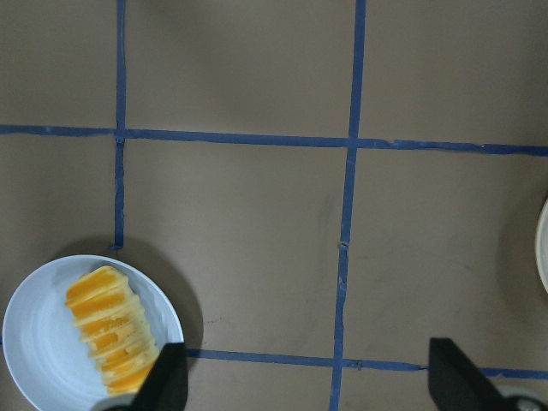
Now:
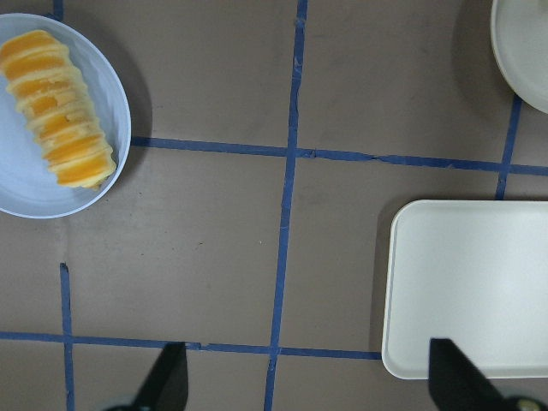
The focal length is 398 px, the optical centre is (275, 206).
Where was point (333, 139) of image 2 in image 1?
[379, 351]
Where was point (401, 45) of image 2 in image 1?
[444, 264]
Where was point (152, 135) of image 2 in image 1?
[203, 347]
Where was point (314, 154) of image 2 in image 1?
[361, 364]
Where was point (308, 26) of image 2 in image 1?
[351, 249]
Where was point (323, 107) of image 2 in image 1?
[368, 321]
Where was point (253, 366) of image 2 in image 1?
out of view
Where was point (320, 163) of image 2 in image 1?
[367, 373]
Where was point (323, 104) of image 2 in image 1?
[368, 318]
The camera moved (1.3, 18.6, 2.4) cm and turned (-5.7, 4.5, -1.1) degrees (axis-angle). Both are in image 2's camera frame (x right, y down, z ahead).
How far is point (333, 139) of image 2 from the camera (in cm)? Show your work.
In image 1: (379, 351)
Lens distortion: small
Without the rotation = (379, 351) rotated by (5.7, -4.5, 1.1) degrees = (341, 307)
Shift in y = 307 - 139 = 168 px
Pixels from centre = 307 - 206 = 101 px
Depth = (focal length * move down - pixels from centre * move ahead) / shift = (398 * 18.6 - 101 * 2.4) / 168 = (7402.8 - 242.4) / 168 = 7160.4 / 168 = 42.6 cm
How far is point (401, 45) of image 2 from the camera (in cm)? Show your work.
In image 1: (444, 264)
Lens distortion: small
Without the rotation = (444, 264) rotated by (5.7, -4.5, 1.1) degrees = (406, 226)
Shift in y = 226 - 45 = 181 px
Pixels from centre = 226 - 206 = 20 px
Depth = (focal length * move down - pixels from centre * move ahead) / shift = (398 * 18.6 - 20 * 2.4) / 181 = (7402.8 - 48) / 181 = 7354.8 / 181 = 40.6 cm
